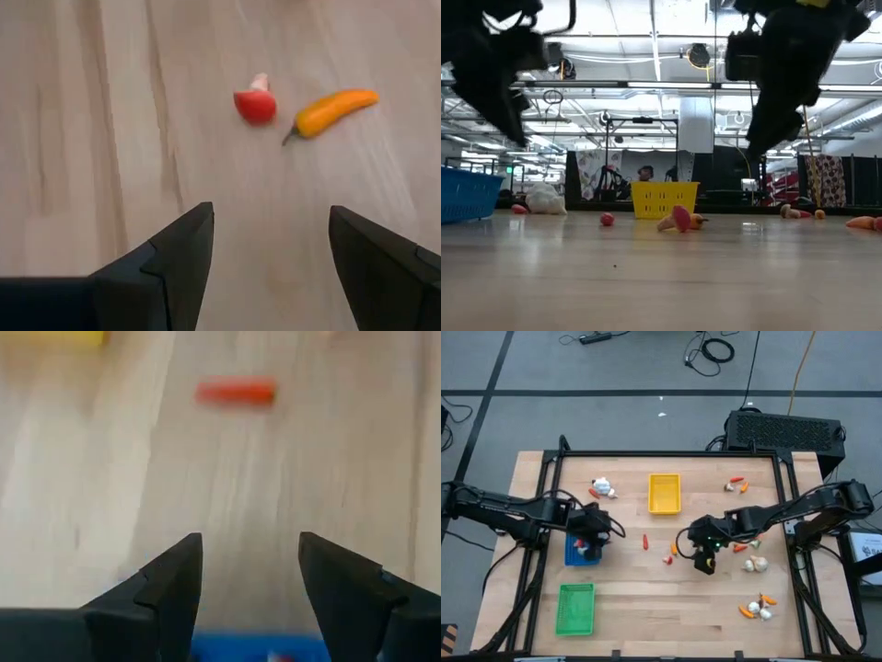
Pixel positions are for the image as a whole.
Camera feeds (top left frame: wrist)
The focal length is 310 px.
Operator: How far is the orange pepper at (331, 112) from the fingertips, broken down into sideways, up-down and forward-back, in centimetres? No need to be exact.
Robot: Roughly 4 centimetres right, 2 centimetres up and 8 centimetres forward.
